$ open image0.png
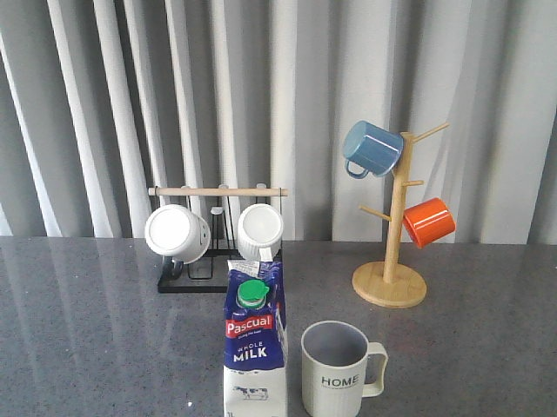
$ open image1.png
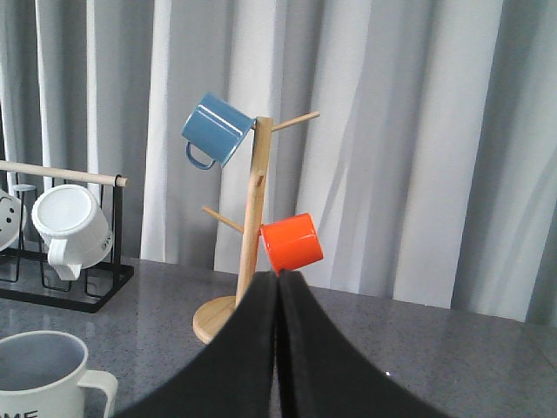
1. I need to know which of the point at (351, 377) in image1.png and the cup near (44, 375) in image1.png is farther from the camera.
The cup near (44, 375) in image1.png
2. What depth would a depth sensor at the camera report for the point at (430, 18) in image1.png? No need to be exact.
63 cm
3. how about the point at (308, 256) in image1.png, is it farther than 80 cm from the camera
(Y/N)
N
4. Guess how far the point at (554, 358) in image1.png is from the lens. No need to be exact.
61 cm
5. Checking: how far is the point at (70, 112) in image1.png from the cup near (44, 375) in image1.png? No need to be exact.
50 cm
